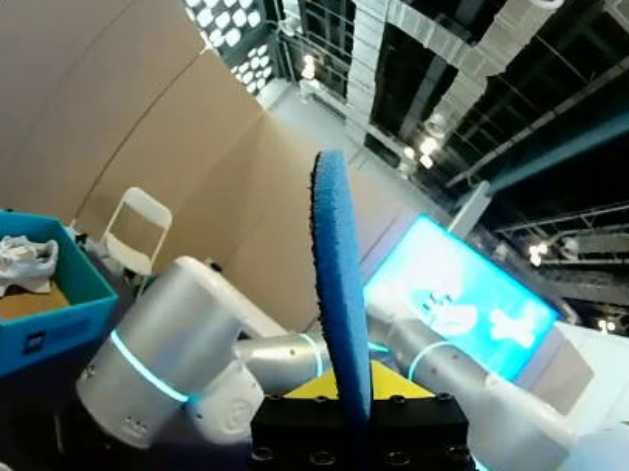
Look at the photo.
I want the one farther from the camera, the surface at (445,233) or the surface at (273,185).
The surface at (273,185)

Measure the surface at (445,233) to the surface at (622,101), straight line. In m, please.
3.73m

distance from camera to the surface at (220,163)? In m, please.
2.65m

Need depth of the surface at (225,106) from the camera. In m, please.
2.45m

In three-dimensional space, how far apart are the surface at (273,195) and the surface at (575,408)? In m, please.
3.17m

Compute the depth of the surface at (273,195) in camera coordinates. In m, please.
2.53m

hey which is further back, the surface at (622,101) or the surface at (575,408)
The surface at (622,101)

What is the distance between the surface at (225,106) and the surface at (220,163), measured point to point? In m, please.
0.48m

